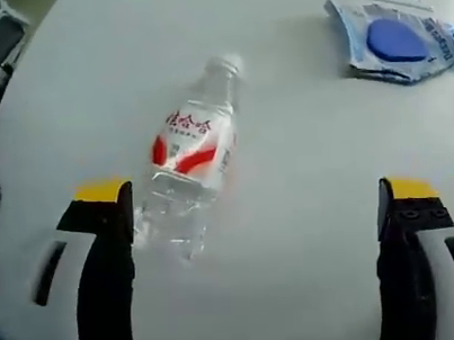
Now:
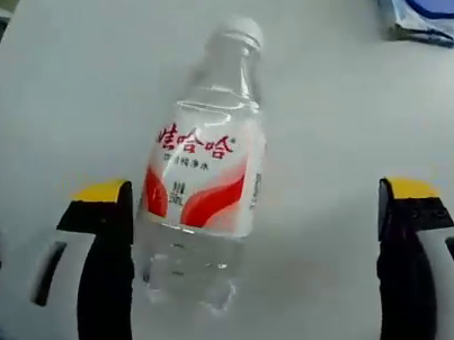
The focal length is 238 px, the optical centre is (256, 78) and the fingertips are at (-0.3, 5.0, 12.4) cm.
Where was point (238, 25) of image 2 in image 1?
[225, 58]
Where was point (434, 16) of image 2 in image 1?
[393, 59]
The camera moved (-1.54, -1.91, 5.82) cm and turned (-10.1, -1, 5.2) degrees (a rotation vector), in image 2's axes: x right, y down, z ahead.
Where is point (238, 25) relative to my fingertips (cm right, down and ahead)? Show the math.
Match in image 1: (225, 58)
Lens distortion: small
Corrected for the turn = (225, 58) rotated by (10.1, 1, -5.2) degrees = (225, 18)
Parallax in x = 225 - 238 = -13 px
Pixels from centre = 225 - 256 = -31 px
Depth = (focal length * move right - pixels from centre * move ahead) / parallax = (238 * (-1.54) - (-31) * 5.82) / (-13) = (-366.52 - (-180.42)) / (-13) = -186.1 / (-13) = 14.3 cm
Right of the camera = (x - centre x) * depth / focal length = (238 - 256) * 14.3 / 238 = -1.1 cm
Down from the camera = (y - centre y) * depth / focal length = (25 - 78) * 14.3 / 238 = -3.2 cm
From the fingertips = (right, down, depth) - fingertips = (-1.1, -3.2, 14.3) - (-0.3, 5.0, 12.4) = (-0.8, -8.2, 1.9) cm
Between the fingers? no
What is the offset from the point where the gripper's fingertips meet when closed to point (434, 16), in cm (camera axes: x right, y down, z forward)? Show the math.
Match in image 1: (393, 59)
Lens distortion: too large to triangulate
Estimated depth: about 19.3 cm
Right of the camera: about 18.8 cm
Down from the camera: about -6.6 cm
From the fingertips = (right, down, depth) - fingertips = (18.8, -6.6, 19.3) - (-0.3, 5.0, 12.4) = (19.1, -11.6, 6.9) cm
Between the fingers? no
